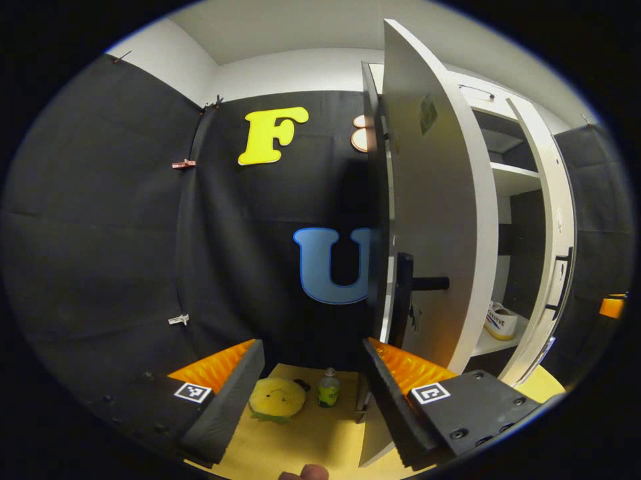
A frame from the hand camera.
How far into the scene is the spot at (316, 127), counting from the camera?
Close to 812 millimeters.
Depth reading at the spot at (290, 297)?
The camera is 802 millimeters from the spot at (290, 297).
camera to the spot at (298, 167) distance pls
The spot at (298, 167) sits about 806 millimeters away.
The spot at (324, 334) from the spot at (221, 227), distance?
655 millimeters or so.
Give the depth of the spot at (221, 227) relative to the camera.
Depth: 801 millimeters.
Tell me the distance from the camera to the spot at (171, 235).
The spot at (171, 235) sits about 731 millimeters away.
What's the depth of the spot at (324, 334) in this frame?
It's about 802 millimeters away.
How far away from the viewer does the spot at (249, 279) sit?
Estimated at 799 millimeters.
